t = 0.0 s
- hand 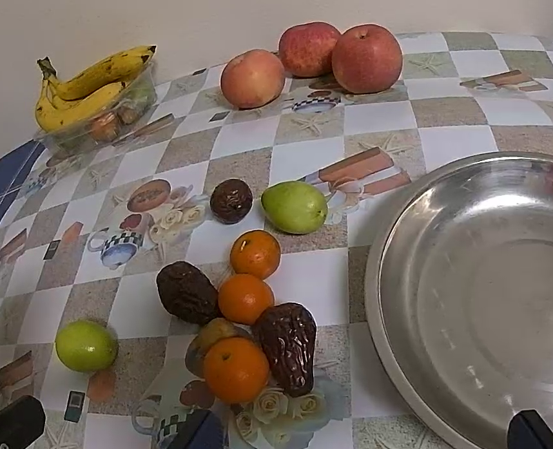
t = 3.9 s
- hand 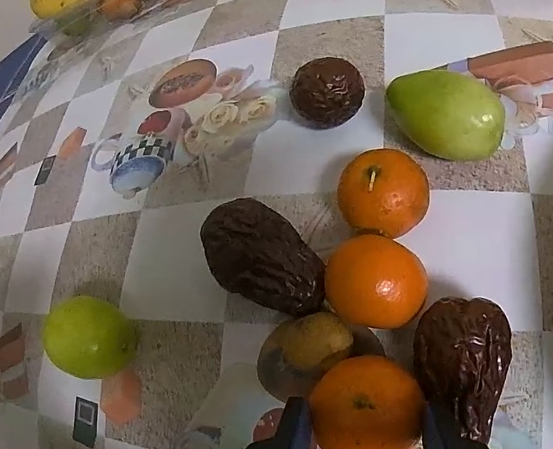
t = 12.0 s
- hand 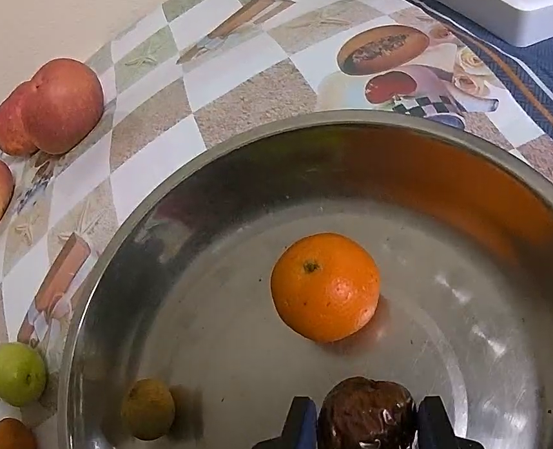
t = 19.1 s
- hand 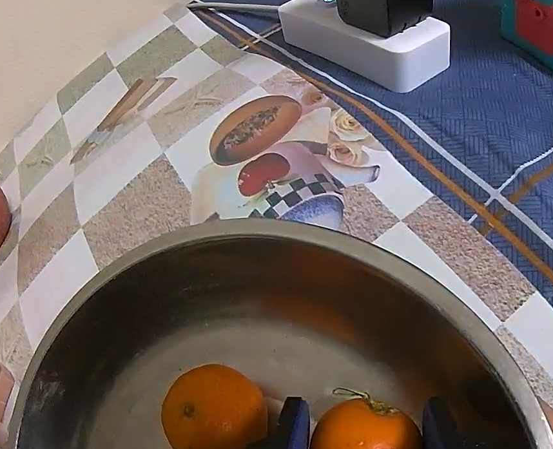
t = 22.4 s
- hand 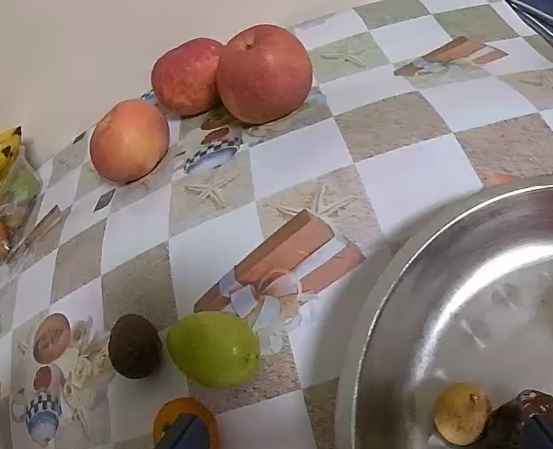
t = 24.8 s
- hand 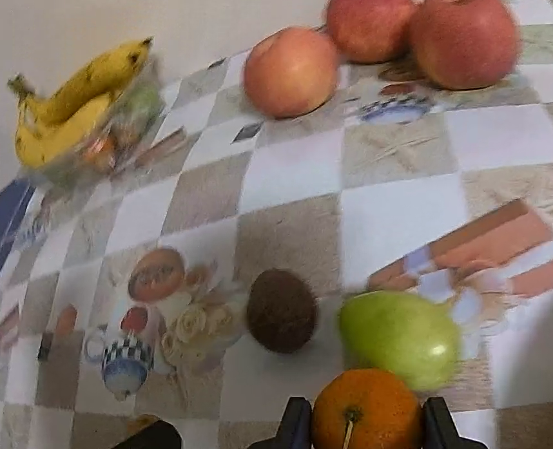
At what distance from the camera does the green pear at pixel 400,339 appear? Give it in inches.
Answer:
5.3 inches
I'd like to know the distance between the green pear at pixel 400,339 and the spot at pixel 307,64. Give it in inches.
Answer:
8.0 inches
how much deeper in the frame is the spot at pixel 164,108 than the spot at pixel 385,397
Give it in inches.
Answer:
13.1 inches
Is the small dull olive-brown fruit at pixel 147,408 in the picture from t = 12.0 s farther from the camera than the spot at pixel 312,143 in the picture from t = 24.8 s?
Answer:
no
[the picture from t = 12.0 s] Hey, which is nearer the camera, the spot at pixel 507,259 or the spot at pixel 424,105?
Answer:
the spot at pixel 507,259
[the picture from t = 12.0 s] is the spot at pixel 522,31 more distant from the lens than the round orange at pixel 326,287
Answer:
yes
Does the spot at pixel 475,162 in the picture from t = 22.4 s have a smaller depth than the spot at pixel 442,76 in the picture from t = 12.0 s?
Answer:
no
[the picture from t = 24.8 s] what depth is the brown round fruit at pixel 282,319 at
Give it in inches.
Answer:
6.7 inches
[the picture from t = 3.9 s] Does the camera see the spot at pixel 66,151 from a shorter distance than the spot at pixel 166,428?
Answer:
no
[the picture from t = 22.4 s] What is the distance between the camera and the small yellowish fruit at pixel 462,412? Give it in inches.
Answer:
5.3 inches
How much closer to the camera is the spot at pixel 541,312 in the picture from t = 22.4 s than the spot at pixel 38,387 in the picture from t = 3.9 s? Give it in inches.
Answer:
1.6 inches
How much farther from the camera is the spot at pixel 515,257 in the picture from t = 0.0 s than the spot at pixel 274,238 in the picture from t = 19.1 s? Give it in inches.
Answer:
3.6 inches
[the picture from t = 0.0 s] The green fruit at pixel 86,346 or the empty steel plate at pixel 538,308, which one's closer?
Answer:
the empty steel plate
